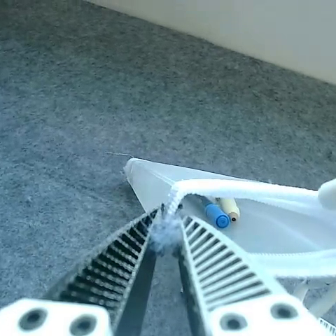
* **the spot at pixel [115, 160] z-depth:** 335mm
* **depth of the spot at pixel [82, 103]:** 371mm
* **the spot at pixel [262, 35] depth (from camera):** 425mm
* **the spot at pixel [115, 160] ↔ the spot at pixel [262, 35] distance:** 265mm
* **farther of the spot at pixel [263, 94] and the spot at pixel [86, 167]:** the spot at pixel [263, 94]
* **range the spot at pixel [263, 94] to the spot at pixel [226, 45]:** 98mm
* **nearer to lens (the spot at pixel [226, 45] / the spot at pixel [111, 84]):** the spot at pixel [111, 84]
